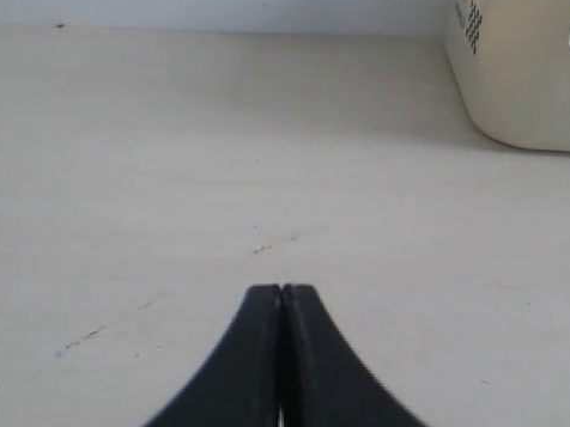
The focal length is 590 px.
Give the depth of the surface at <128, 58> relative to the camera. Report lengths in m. 0.586 meters
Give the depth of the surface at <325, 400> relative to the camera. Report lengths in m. 0.077 meters
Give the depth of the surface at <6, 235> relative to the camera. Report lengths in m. 0.382 meters
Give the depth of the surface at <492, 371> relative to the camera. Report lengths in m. 0.314 meters
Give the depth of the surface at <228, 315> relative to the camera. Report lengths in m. 0.337 meters
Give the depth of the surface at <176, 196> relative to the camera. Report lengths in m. 0.416 meters
